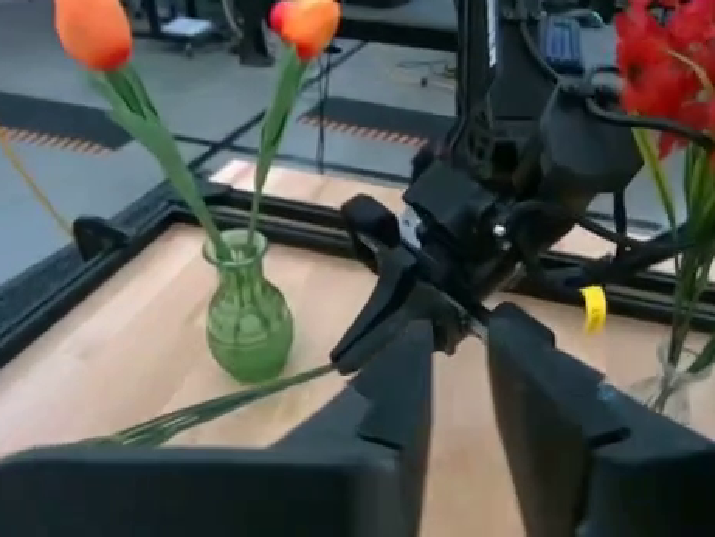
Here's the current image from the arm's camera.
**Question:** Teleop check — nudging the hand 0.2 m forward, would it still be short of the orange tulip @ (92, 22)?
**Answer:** No.

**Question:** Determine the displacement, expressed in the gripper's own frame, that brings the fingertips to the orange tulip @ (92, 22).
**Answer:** 0.162 m left / 0.082 m up / 0.162 m forward.

